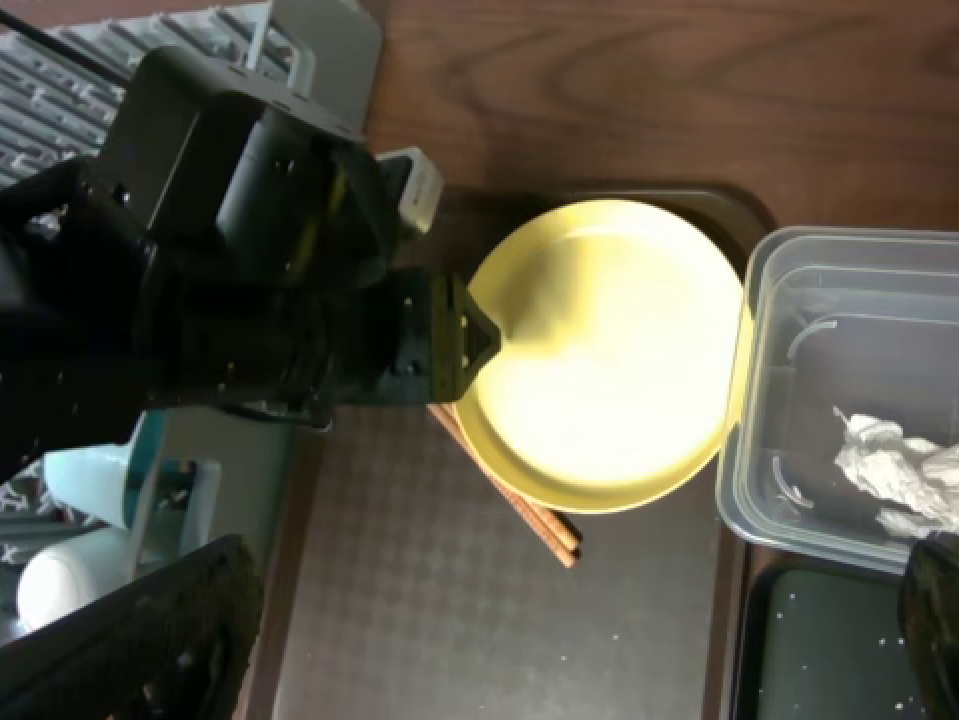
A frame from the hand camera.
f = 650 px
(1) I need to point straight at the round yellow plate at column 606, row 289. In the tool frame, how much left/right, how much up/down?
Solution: Right: 1.9 centimeters, then down: 5.8 centimeters
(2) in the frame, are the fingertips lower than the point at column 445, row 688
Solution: No
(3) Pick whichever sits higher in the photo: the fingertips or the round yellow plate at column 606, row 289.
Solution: The round yellow plate at column 606, row 289
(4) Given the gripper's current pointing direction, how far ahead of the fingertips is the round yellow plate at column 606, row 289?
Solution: Around 31.3 centimeters
